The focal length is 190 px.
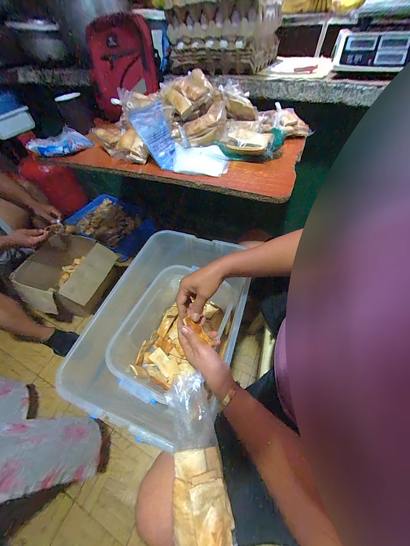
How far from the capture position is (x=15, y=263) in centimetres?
97.8

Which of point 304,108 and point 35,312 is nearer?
point 304,108

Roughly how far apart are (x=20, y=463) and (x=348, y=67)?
1.189m

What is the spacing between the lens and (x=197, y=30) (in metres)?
0.549

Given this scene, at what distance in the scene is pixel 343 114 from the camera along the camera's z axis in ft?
1.772

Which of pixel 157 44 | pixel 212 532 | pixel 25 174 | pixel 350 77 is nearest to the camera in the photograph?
pixel 212 532

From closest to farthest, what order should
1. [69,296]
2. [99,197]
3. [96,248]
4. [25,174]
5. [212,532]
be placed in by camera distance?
[212,532]
[69,296]
[96,248]
[25,174]
[99,197]

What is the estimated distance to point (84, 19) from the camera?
0.753 metres

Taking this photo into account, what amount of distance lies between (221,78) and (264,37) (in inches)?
10.59

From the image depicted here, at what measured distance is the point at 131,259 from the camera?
1157 mm

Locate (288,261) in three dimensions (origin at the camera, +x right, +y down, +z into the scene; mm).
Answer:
(155, -21, 360)

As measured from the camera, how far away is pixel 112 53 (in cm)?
59.1

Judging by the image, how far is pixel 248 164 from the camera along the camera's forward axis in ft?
1.563

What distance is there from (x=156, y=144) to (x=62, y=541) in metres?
1.210

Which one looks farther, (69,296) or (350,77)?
(69,296)

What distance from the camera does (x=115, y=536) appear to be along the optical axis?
0.600 m

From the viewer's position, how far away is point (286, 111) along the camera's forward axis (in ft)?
1.797

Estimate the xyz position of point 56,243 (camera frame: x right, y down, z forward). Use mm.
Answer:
(-814, -165, 1060)

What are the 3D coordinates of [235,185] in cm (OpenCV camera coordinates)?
(6.6, -19.2, 42.3)

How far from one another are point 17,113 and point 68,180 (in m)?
0.356

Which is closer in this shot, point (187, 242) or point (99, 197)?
point (187, 242)

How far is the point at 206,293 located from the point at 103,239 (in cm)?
117.4

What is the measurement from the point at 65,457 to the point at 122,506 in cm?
34.6
